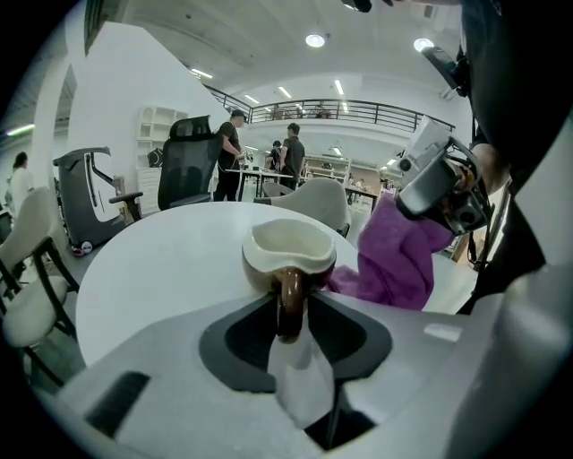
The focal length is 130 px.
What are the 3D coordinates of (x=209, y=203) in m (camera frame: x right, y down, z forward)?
(-0.253, -0.072, 0.381)

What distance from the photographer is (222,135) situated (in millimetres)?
745

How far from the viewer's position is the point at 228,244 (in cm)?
22.6

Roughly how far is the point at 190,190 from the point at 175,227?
74.5cm

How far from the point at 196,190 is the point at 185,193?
89 millimetres

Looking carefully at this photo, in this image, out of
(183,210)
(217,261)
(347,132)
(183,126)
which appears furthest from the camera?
(347,132)

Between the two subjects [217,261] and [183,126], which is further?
[183,126]

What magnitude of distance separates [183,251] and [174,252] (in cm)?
1.6

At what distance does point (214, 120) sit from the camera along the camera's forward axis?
101.86 inches

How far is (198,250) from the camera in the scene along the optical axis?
19.3 centimetres

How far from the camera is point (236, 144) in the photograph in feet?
5.54

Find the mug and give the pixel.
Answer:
(289, 255)

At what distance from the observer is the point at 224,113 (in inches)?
109.56

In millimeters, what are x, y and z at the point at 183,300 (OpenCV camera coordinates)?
(-119, 82, 115)

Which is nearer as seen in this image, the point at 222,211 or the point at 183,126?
the point at 222,211

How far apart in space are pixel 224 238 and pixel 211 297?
0.13 meters

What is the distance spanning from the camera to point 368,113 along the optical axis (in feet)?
11.27

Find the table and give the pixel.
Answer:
(161,269)

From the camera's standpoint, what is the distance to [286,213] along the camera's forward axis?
40.7 centimetres
